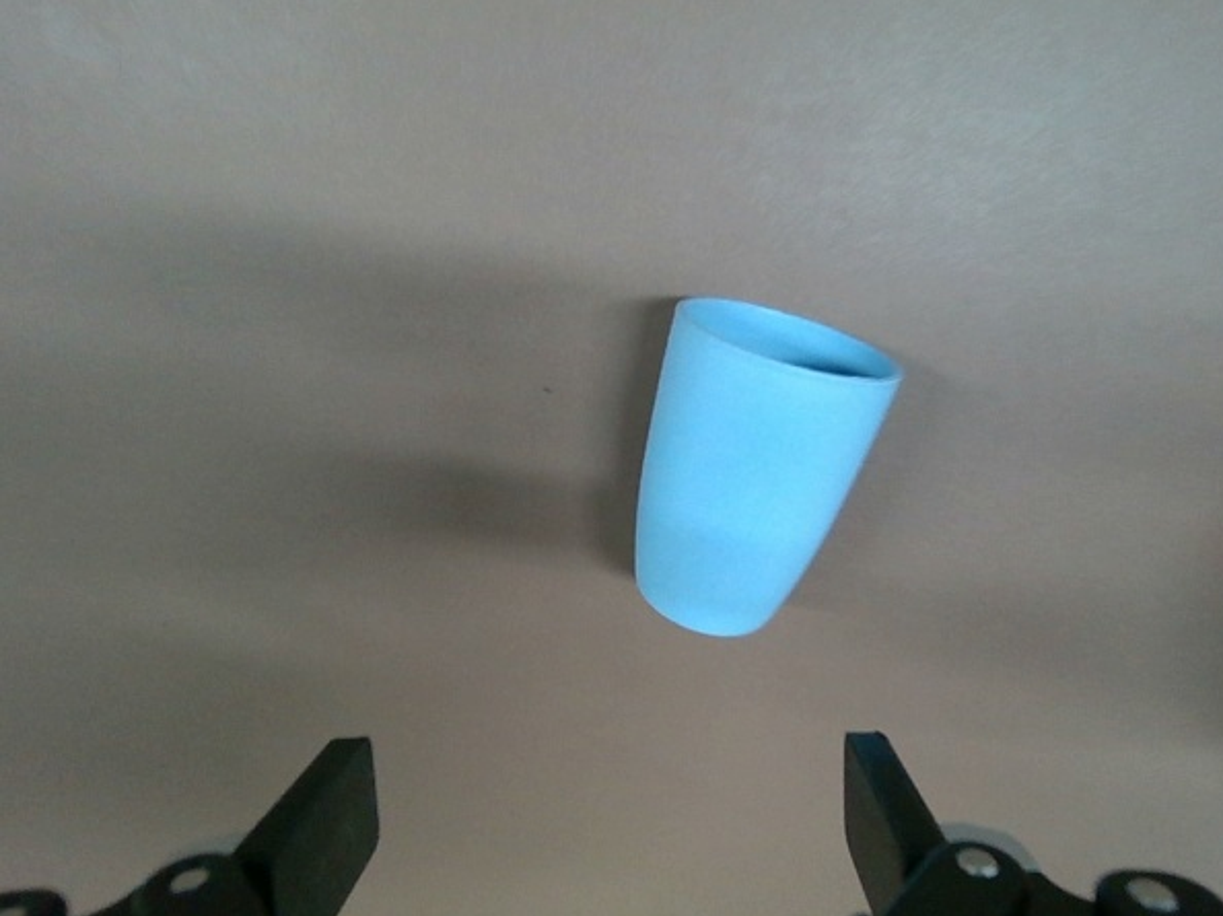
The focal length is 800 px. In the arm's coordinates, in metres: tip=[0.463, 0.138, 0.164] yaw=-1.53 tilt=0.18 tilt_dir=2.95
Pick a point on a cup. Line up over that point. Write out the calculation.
Cup: pixel (758, 470)
Where the gripper would land: (642, 542)
Error right in the picture ≈ 0.037 m
Error up in the picture ≈ 0.032 m
Picture right, in the arm's axes = (cos(yaw), sin(yaw)) = (cos(-1.53), sin(-1.53)) = (0.041, -0.999)
Picture up, in the arm's axes = (-sin(yaw), cos(yaw)) = (0.999, 0.041)
Move = error right × picture right + error up × picture up = 0.037 × (0.041, -0.999) + 0.032 × (0.999, 0.041) = (0.033, -0.036) m
Target = tip + move = (0.463, 0.138) + (0.033, -0.036) = (0.496, 0.102) m
Length of the move = √(0.033² + (-0.036)²) = 0.049 m
Lined up before the move (within 0.02 m)? 0.049 ≥ 0.02, so no
